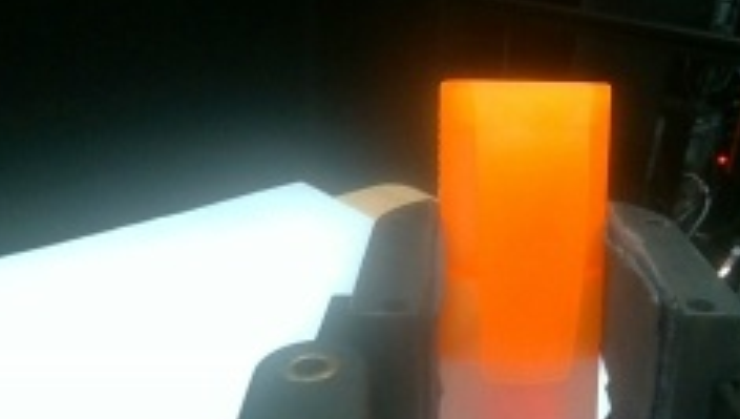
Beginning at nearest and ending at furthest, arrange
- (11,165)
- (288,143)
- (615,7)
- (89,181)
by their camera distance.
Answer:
(11,165) < (89,181) < (288,143) < (615,7)

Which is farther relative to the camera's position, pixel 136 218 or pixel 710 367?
pixel 136 218

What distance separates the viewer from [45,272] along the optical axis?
42.9 cm

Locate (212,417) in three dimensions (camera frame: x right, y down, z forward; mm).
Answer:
(-68, 91, 307)

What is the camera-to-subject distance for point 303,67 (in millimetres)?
644

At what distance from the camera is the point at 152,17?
0.524 m

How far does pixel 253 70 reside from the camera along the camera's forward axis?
604 mm

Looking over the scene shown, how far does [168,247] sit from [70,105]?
0.125 metres

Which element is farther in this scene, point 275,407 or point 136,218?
point 136,218

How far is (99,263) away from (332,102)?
306 mm

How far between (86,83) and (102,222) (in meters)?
0.100

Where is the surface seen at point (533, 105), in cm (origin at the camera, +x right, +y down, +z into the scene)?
(1.8, -1.2, 7.5)

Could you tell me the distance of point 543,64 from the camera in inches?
48.84

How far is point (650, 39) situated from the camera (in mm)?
1025

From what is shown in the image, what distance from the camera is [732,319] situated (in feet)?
0.209

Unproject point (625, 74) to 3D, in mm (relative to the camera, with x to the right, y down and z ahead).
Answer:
(517, -275, 1343)

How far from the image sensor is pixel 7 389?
328 millimetres

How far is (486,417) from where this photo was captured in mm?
85

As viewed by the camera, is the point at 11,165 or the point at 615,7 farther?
the point at 615,7

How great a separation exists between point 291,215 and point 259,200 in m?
0.040

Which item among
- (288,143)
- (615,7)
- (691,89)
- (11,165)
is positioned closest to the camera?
(11,165)

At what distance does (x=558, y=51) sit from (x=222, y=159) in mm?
807

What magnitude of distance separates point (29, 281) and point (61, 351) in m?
0.081
